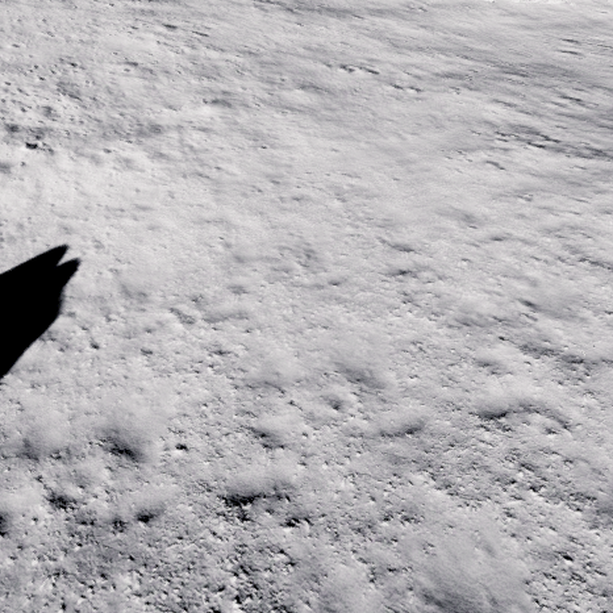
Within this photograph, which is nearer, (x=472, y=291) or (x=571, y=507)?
(x=571, y=507)

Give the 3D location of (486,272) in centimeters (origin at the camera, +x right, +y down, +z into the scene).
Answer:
(412, -76, 932)

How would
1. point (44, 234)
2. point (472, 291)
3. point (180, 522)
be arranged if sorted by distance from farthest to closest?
point (44, 234)
point (472, 291)
point (180, 522)

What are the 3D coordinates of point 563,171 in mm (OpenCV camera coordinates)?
(7871, -4102, 12339)

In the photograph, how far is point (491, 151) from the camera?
44.9ft

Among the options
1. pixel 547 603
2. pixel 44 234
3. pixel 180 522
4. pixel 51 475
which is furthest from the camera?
pixel 44 234

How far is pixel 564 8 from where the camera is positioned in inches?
1178

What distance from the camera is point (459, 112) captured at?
1617 centimetres

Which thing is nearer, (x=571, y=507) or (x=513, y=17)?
(x=571, y=507)

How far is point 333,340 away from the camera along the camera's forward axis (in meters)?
8.50

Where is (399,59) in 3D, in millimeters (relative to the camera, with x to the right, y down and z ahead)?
(4736, -12364, 21083)

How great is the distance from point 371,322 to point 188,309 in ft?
13.6

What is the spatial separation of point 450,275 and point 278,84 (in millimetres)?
13866

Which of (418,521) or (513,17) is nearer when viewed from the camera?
(418,521)

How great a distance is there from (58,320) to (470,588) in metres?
9.61

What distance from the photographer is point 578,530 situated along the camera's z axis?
516cm

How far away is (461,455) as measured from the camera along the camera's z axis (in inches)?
246

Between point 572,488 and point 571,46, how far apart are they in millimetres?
28739

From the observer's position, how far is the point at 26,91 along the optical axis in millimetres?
18411

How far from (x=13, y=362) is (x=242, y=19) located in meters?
25.2

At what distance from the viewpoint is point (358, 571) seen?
527 centimetres

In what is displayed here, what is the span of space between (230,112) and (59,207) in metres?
7.48

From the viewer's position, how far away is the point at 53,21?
24.0 metres
